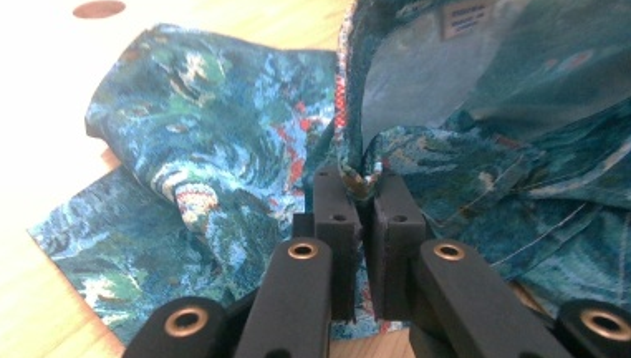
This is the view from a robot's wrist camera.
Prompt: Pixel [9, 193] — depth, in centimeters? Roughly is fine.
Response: 20

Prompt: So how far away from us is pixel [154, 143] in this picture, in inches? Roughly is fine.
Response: 7

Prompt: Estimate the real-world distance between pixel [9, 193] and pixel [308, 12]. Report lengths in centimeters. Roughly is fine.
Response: 29

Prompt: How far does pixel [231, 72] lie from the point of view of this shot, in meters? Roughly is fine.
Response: 0.20

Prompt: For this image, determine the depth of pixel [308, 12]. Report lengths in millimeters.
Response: 368

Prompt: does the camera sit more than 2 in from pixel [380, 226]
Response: Yes

